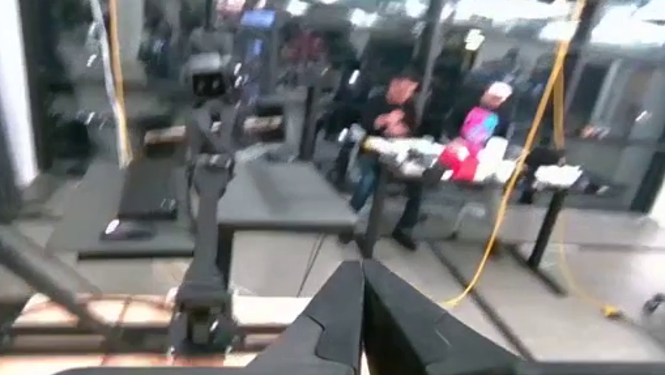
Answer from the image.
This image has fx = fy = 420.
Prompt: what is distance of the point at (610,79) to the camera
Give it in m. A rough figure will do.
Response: ~4.4 m.

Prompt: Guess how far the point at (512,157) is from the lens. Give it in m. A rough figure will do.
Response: ~3.0 m.

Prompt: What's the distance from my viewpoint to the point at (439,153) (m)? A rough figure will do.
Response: ~2.9 m.

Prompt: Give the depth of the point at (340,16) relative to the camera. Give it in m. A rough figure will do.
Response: ~3.5 m.

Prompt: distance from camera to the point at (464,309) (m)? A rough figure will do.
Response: ~2.8 m.

